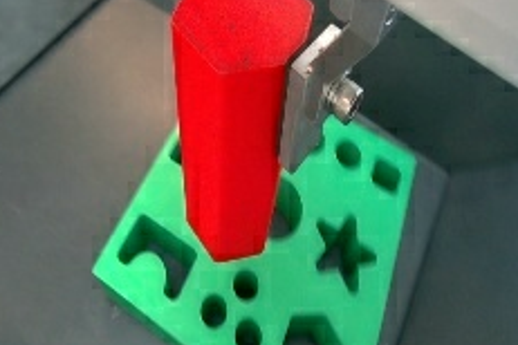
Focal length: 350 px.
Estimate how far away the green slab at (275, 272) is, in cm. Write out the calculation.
Actual size ≈ 24.1 cm
Edges: (112, 237), (386, 297)
Size in the image = √((386 − 112)² + (297 − 237)²) = 280 px
Distance = focal length × actual size ÷ size in the image = 350 × 24.1 ÷ 280 = 30.1 cm
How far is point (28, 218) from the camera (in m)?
0.370
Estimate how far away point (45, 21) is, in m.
0.468
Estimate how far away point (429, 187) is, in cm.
40.0
